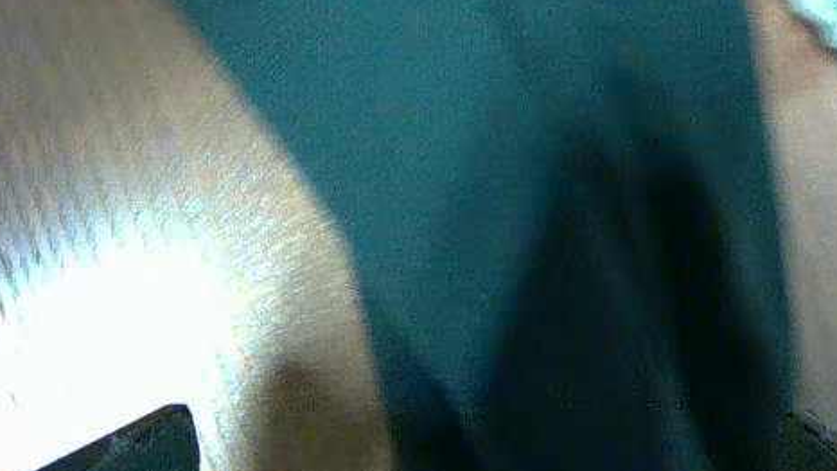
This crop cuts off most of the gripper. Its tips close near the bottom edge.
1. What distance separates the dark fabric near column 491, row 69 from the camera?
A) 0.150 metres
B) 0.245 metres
A
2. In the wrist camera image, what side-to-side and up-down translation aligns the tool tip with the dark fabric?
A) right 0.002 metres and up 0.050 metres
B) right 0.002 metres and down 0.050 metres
A
